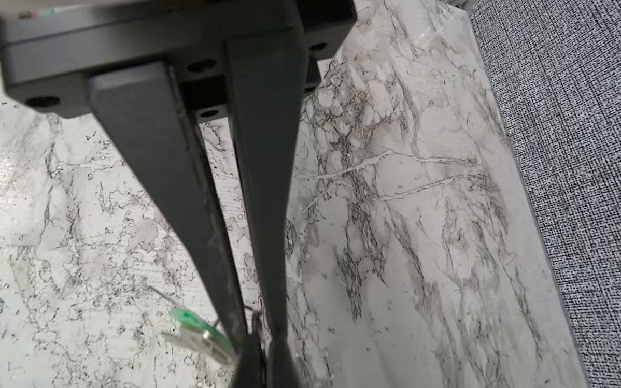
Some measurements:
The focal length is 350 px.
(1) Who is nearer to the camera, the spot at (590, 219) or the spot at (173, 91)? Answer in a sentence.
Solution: The spot at (173, 91) is closer.
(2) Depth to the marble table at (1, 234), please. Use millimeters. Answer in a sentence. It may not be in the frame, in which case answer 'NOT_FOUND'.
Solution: I'd say 259 mm.
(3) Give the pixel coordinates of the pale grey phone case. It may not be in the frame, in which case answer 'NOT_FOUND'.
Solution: NOT_FOUND
